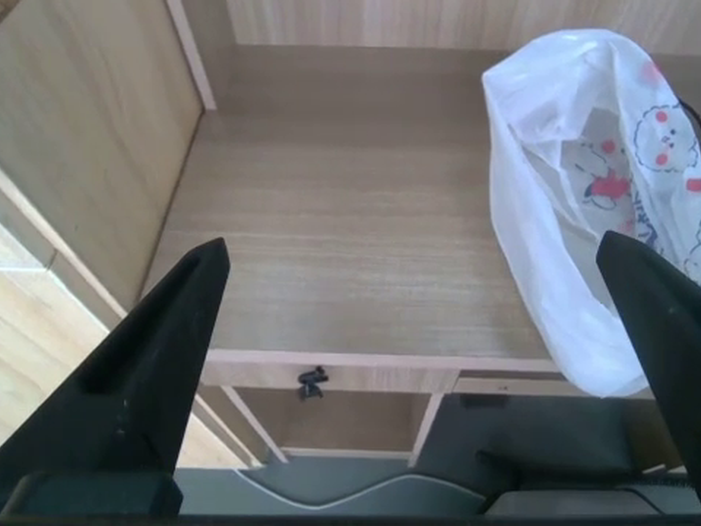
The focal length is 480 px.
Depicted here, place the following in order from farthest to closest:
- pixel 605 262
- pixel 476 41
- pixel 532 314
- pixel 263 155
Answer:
pixel 476 41 → pixel 263 155 → pixel 532 314 → pixel 605 262

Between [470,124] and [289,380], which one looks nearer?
[289,380]

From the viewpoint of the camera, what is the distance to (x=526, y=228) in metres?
0.389

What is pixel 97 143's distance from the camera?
0.387 metres

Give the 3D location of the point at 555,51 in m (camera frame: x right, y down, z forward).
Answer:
(0.203, -0.210, 0.476)

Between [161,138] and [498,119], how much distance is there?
0.330 m

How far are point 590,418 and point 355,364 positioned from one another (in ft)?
2.787

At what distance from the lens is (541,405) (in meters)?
1.072

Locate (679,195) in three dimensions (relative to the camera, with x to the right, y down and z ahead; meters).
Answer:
(0.298, -0.061, 0.428)

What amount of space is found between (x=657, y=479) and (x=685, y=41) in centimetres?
84.5

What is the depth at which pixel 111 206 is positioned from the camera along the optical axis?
411 millimetres

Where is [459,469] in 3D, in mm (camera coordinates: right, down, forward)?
(227, 436, 1000)

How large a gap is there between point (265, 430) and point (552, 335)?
54.3 cm

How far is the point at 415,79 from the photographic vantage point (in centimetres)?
62.7

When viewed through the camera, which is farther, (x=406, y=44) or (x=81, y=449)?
(x=406, y=44)

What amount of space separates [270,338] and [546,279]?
9.29 inches

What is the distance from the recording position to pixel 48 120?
0.333 m

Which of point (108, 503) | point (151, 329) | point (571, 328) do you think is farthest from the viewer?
point (571, 328)

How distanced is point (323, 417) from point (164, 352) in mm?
900

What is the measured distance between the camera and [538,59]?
1.568 ft

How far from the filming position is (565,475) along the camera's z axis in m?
0.988

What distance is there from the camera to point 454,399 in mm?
1091

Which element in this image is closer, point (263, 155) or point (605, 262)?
point (605, 262)
